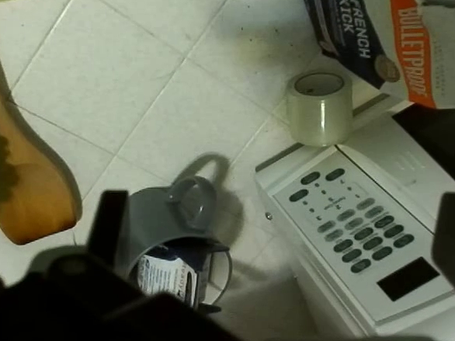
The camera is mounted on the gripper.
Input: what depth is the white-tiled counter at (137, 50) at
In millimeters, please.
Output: I'd estimate 467mm.
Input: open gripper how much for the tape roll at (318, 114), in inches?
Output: I'd say 2.3in.
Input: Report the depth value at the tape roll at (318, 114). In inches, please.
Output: Around 19.8in.
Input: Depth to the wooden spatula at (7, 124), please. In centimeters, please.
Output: Approximately 45.4cm.
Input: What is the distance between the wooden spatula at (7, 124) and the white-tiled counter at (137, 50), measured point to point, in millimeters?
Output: ~121mm
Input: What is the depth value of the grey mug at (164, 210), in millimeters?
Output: The grey mug at (164, 210) sits about 501mm away.
